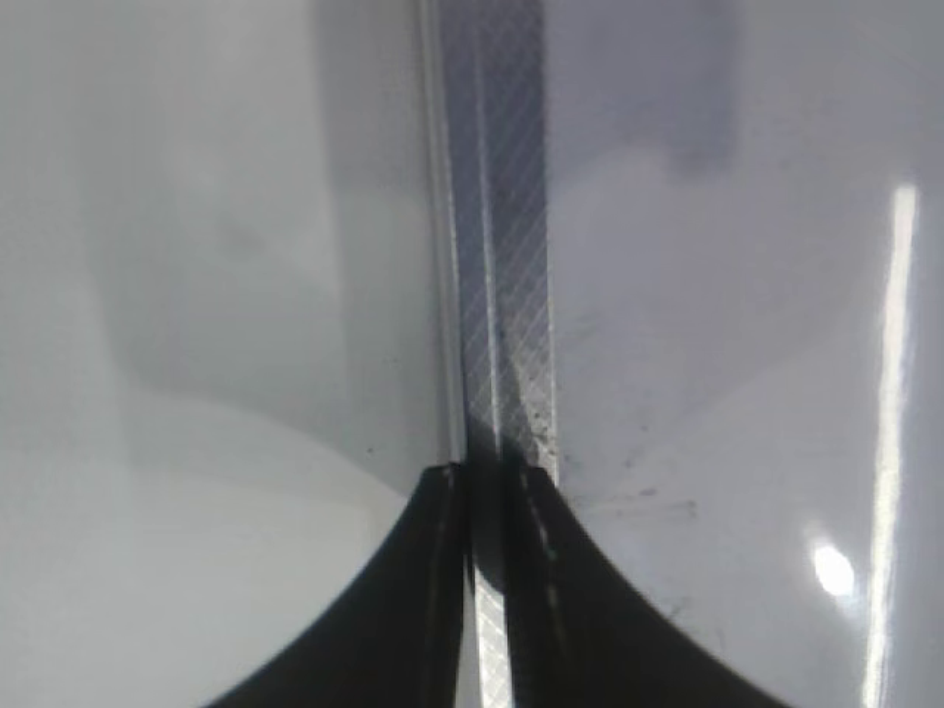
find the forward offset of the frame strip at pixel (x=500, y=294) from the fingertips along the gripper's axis Approximately 0.7 in
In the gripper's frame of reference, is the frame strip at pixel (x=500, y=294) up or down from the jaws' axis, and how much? 1.3 in up
